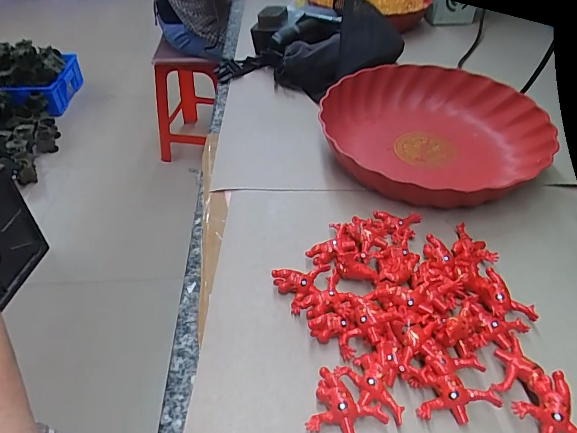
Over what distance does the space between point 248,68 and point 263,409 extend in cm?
58.2

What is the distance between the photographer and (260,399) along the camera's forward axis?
275 mm

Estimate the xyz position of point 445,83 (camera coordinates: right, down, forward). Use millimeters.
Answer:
(213, -181, 566)

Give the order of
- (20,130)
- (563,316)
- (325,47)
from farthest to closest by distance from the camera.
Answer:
(20,130) → (325,47) → (563,316)

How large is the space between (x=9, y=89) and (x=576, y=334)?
2.555 m

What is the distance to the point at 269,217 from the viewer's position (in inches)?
16.27

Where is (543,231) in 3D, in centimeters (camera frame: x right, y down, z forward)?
(25.2, 1.5, 41.2)

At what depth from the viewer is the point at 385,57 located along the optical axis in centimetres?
64.6

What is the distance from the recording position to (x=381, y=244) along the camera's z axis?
36.0cm

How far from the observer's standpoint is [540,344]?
1.034 feet

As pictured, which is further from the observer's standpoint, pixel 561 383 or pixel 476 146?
pixel 476 146

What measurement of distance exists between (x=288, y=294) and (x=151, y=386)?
1392mm

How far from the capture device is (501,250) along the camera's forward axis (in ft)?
1.284

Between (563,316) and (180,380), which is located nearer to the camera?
(180,380)

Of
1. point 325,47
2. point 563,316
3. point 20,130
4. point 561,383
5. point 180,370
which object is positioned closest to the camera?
point 561,383

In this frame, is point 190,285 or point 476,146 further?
point 476,146

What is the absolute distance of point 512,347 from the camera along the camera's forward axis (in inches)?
11.90

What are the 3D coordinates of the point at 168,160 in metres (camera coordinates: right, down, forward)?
(-0.541, -0.251, 1.882)

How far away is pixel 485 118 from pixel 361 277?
1.067ft

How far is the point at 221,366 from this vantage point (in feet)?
0.973

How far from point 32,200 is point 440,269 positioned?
1912mm

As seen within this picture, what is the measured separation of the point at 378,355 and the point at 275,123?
0.459 meters

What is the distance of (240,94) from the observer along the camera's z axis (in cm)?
66.6
